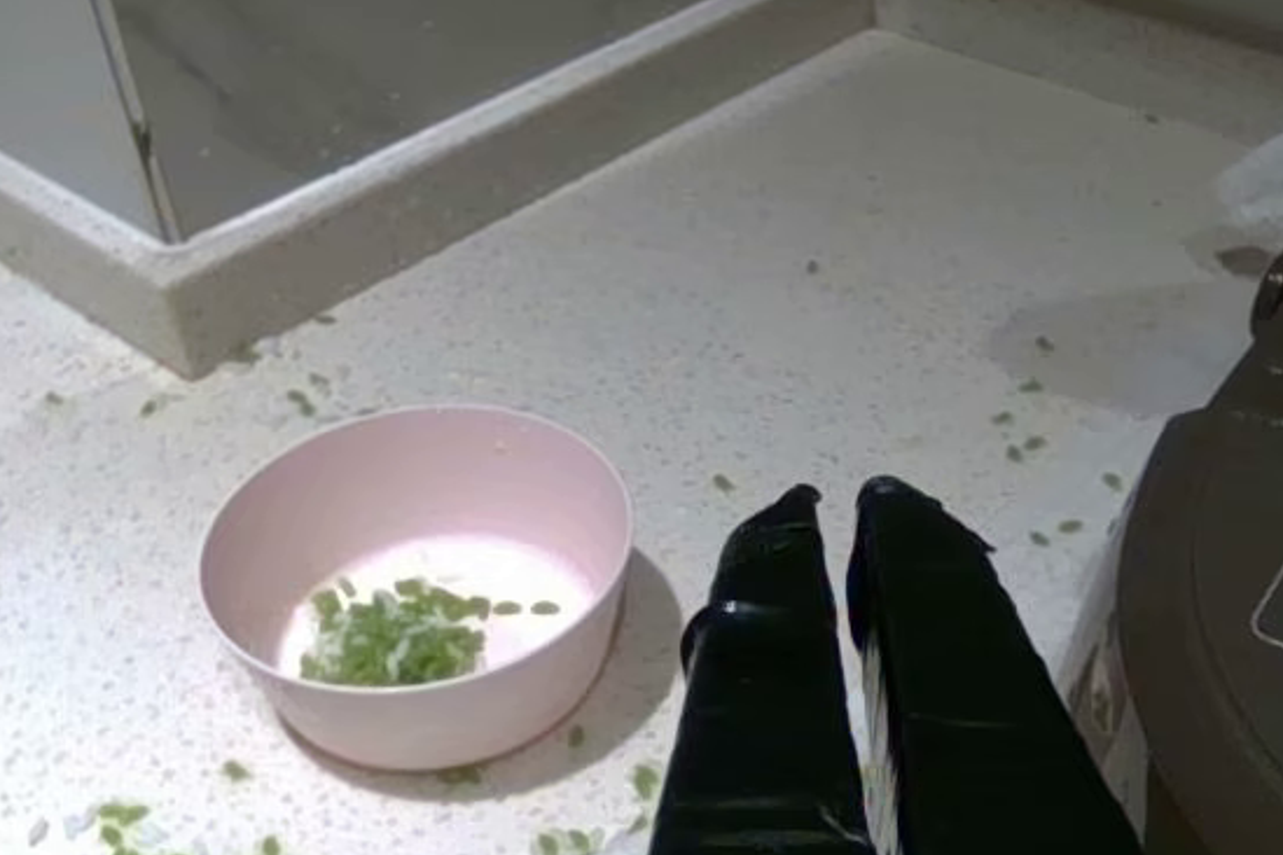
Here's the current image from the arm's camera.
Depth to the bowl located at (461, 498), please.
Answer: approximately 46.1 centimeters
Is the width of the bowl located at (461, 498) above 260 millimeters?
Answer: nope
